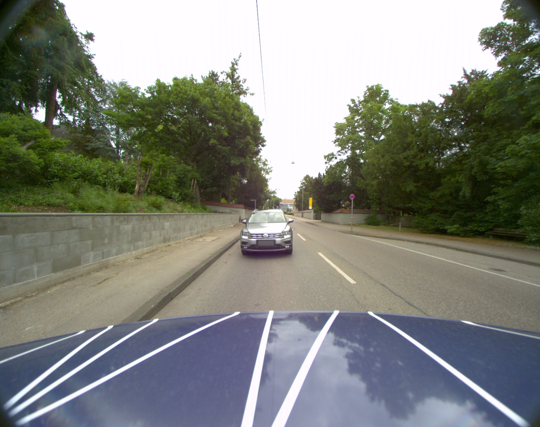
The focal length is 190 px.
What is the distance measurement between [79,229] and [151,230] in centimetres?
232

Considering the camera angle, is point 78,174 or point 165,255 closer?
point 165,255

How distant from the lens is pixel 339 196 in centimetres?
2492

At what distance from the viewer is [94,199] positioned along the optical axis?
7.22 m

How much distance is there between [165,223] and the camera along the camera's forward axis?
708cm

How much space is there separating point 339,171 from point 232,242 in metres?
17.6

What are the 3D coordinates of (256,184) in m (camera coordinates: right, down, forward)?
(-1.86, -3.96, 26.68)

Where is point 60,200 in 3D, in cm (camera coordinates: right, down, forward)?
(-599, -36, 558)

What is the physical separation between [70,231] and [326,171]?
2431 centimetres

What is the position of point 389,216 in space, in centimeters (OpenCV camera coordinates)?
(1509, 34, 2418)

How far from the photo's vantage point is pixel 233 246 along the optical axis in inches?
349

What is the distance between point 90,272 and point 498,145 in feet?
55.5

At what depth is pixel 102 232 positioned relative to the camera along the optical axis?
14.6ft

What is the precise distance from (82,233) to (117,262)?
1204 millimetres

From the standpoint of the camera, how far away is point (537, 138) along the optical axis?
22.3ft

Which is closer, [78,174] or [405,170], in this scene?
[78,174]

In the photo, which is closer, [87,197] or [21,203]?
[21,203]

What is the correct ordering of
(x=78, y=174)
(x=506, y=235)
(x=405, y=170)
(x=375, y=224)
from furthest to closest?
(x=375, y=224)
(x=405, y=170)
(x=506, y=235)
(x=78, y=174)

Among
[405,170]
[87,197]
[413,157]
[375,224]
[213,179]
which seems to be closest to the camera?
[87,197]

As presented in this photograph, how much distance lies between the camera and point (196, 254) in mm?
6779

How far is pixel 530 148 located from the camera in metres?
6.43

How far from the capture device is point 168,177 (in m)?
11.9

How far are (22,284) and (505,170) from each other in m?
15.0
